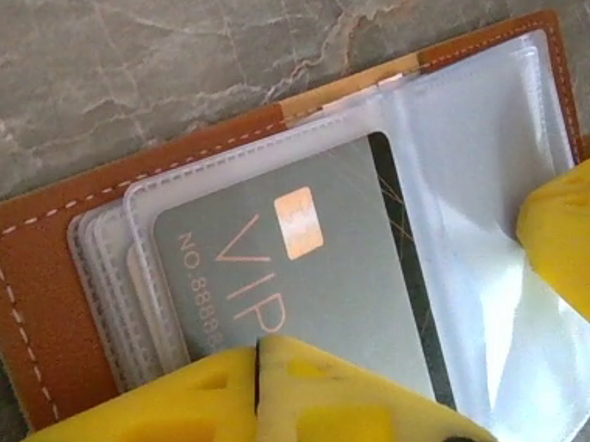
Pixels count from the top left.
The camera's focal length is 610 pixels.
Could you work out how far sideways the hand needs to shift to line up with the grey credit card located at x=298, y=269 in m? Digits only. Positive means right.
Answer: +0.006
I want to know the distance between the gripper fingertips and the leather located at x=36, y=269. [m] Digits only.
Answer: 0.038
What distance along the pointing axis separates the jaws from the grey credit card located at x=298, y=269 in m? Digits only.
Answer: 0.021
